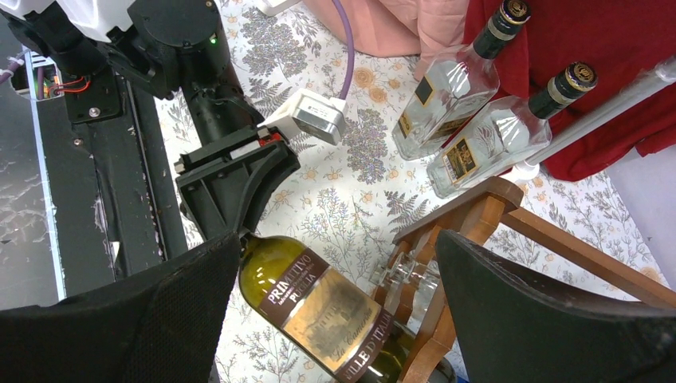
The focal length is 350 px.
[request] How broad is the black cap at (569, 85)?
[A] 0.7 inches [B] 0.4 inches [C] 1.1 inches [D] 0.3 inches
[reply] C
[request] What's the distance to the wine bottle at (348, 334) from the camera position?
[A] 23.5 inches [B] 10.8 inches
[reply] B
